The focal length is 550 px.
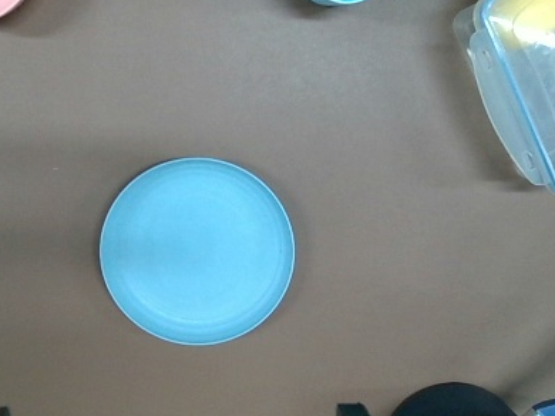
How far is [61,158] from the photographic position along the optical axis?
1.799 ft

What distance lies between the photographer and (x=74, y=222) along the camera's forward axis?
562mm

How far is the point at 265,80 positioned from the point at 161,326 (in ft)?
0.920

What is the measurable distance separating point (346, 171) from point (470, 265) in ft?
0.568

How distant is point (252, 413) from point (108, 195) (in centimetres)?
29.7

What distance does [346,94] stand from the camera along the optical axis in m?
0.572

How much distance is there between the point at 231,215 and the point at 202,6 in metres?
0.212

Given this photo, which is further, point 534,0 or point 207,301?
point 207,301

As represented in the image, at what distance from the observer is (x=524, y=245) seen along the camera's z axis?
0.625 metres

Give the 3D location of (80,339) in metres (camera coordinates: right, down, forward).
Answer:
(-0.218, 0.146, 0.587)

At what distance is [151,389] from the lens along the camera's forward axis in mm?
609

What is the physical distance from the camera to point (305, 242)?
1.959ft

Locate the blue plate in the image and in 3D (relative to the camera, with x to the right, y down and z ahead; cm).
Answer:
(195, 250), at (-8.8, 4.5, 58.1)

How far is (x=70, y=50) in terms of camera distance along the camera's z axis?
529mm

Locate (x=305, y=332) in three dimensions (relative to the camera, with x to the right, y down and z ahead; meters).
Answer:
(0.029, 0.138, 0.618)

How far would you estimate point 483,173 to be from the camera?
0.604 meters

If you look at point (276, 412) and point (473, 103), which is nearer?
point (473, 103)

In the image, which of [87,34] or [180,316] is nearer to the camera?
[87,34]
